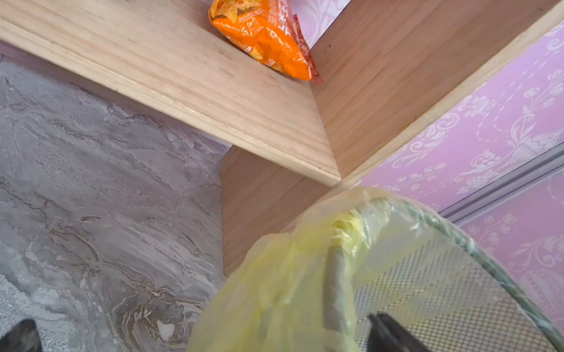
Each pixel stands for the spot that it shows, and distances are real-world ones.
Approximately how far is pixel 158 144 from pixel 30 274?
256mm

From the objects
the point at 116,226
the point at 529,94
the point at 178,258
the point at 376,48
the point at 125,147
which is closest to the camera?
the point at 376,48

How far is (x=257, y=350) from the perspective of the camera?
158 millimetres

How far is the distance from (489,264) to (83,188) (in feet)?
1.312

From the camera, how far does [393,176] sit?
848 millimetres

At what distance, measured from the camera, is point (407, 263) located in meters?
0.276

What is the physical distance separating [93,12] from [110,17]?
0.015m

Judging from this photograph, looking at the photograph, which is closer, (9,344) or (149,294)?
(9,344)

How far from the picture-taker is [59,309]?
29.8 cm

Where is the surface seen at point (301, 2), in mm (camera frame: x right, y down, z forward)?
(26, -238, 489)

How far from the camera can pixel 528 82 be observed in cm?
70.3

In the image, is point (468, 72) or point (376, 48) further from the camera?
point (376, 48)

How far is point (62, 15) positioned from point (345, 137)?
0.273 meters

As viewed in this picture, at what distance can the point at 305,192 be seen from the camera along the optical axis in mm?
376

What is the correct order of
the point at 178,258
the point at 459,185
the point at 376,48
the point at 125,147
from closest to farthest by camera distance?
1. the point at 376,48
2. the point at 178,258
3. the point at 125,147
4. the point at 459,185

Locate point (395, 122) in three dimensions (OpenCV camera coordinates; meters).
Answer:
(0.092, -0.045, 0.313)

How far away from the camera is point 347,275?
16.5 cm

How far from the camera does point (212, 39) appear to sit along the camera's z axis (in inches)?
13.40

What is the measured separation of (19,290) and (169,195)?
0.705 feet

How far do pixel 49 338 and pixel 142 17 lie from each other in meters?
0.290

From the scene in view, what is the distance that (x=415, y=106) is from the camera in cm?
30.2

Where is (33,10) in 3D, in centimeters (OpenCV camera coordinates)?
(-17.4, -10.9, 19.6)

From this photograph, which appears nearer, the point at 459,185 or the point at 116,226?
the point at 116,226
